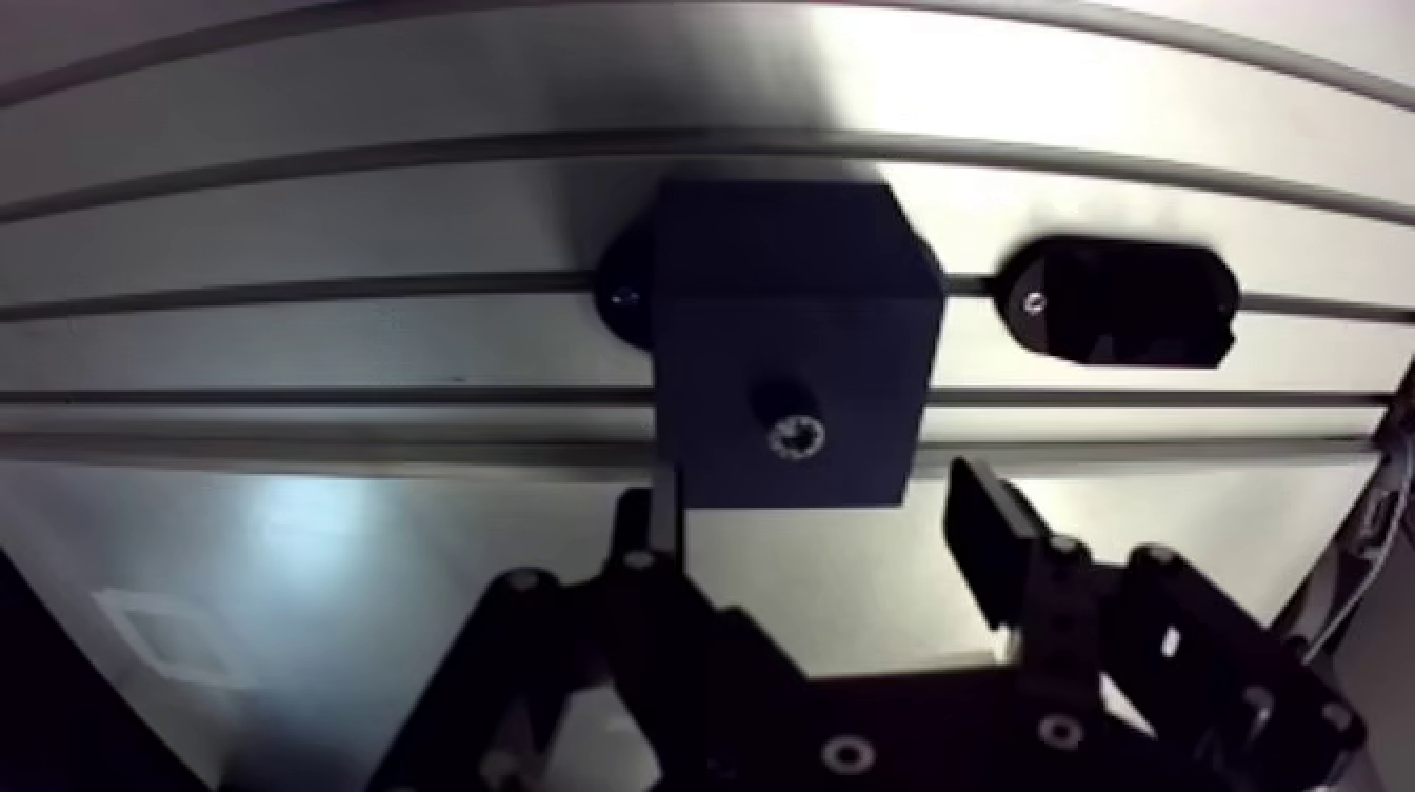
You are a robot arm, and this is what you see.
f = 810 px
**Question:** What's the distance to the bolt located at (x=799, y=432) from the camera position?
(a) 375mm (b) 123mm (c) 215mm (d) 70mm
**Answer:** c

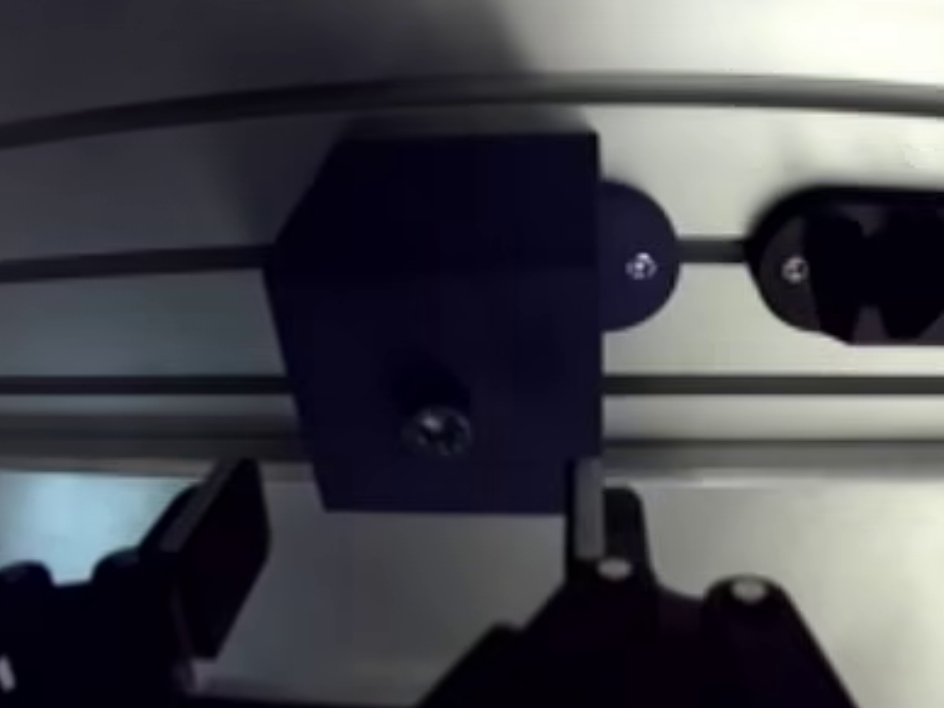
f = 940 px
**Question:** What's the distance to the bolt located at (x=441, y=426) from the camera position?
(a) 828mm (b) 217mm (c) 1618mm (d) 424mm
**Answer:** b

